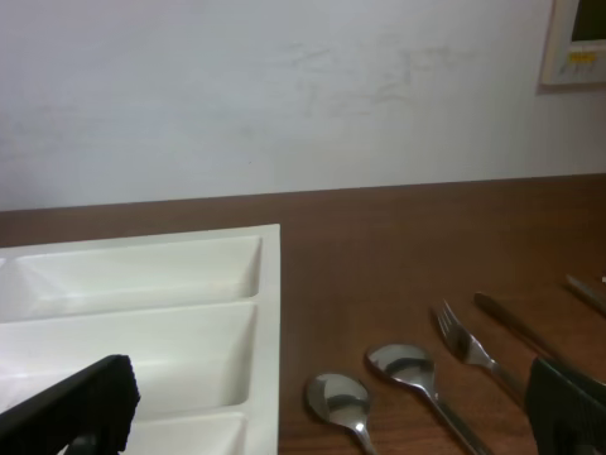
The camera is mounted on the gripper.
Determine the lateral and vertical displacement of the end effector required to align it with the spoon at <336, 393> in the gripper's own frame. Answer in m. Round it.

It's 0.01 meters to the right and 0.16 meters down.

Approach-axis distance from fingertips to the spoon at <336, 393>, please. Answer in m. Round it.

Still 0.15 meters.

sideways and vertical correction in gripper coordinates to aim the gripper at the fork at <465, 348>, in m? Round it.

In the tool frame, pointing the fingers straight at the fork at <465, 348> calls for a shift of 0.11 meters to the right and 0.15 meters down.

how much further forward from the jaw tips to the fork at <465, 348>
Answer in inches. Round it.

7 inches in the pointing direction.

